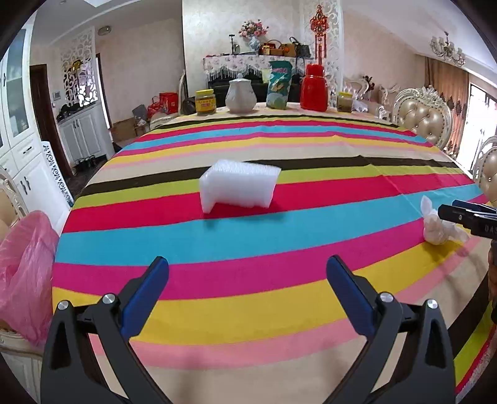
If this photo were converted to a disparity image with closer points shown lighter, which would be darker, the red flask or the white foam block at (239, 188)?
the red flask
Seen from the camera, in which direction would pushing the red flask sideways never bring it nearer to the yellow-lidded jar: right or left?
right
If a depth map placed the yellow-lidded jar at the distance where the white foam block at (239, 188) really is, would the mapped distance for the yellow-lidded jar be too low or too high?
too low
If a scanner swept across the photo starting from its left edge, which would it reach first, the red flask or the yellow-lidded jar?
the yellow-lidded jar
